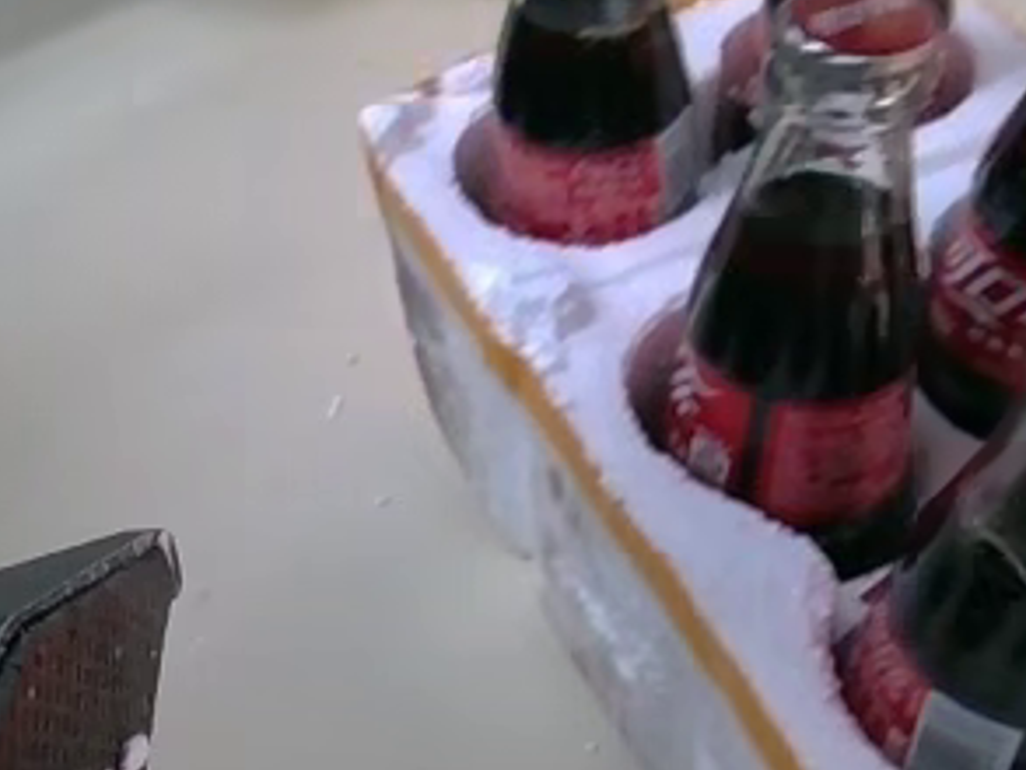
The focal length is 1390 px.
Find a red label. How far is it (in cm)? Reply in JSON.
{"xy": [814, 463], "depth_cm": 27.8}
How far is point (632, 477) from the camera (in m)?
0.28
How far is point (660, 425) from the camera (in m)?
0.30
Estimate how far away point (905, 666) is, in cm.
23.6
